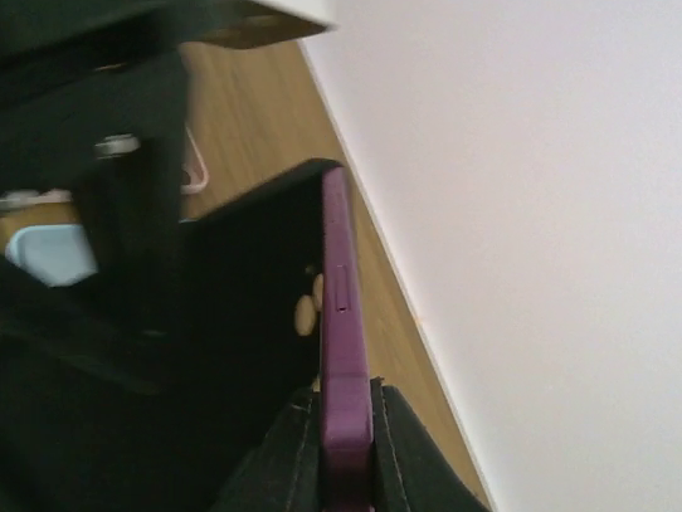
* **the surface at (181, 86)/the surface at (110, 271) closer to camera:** The surface at (181, 86).
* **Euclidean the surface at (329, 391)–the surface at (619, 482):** 494 millimeters.
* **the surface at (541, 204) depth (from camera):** 463 millimeters.
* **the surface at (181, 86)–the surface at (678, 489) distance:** 519 millimeters.
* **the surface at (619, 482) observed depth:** 455 millimeters.
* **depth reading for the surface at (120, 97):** 90 millimeters.
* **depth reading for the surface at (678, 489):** 426 millimeters.
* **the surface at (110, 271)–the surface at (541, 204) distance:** 423 millimeters.
